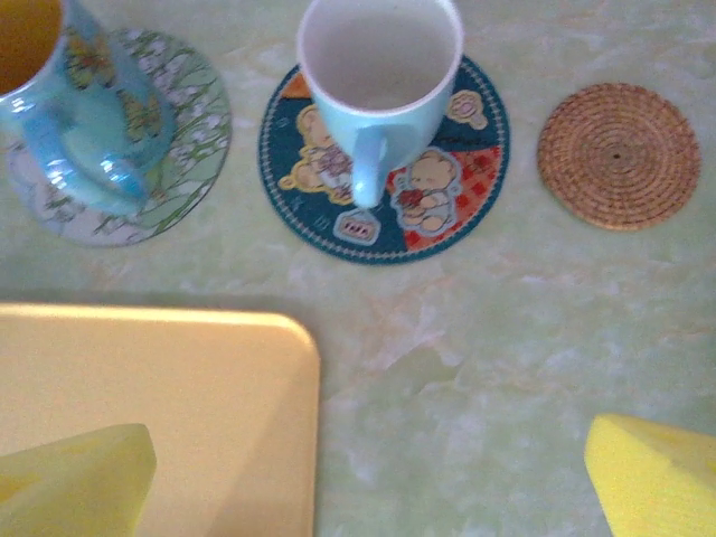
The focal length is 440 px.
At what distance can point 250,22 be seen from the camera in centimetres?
34.4

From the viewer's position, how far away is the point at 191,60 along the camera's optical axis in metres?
0.341

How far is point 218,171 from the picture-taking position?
324mm

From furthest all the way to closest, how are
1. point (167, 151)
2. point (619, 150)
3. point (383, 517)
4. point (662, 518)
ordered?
point (167, 151), point (619, 150), point (383, 517), point (662, 518)

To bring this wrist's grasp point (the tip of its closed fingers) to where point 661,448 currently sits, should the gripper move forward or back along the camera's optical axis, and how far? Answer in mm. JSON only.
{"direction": "back", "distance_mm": 20}

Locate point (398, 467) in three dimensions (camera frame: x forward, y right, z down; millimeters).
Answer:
(281, 24, 128)

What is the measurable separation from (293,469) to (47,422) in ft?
0.581

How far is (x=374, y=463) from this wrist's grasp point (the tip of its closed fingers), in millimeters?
210

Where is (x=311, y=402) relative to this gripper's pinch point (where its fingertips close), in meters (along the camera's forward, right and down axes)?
(0.193, -0.034, 0.051)

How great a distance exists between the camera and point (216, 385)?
0.295 m

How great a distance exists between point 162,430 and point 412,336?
0.592 ft

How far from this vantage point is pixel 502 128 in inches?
12.27

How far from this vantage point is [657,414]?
0.275m

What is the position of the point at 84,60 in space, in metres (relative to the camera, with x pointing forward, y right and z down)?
(0.233, -0.149, -0.112)

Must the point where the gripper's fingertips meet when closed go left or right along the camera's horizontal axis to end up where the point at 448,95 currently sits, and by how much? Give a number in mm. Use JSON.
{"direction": "right", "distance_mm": 44}

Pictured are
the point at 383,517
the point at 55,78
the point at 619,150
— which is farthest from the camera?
the point at 619,150

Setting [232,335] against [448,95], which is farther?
[232,335]

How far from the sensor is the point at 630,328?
0.934 ft

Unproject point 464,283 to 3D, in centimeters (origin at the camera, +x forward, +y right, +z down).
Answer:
(29.8, 7.1, 1.0)

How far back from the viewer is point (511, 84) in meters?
0.319

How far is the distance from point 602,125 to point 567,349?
6.25 inches

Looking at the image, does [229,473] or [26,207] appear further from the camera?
[26,207]

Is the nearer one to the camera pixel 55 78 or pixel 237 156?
pixel 55 78

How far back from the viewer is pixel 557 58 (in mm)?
320

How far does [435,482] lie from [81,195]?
10.75 inches

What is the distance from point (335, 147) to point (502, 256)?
143 millimetres
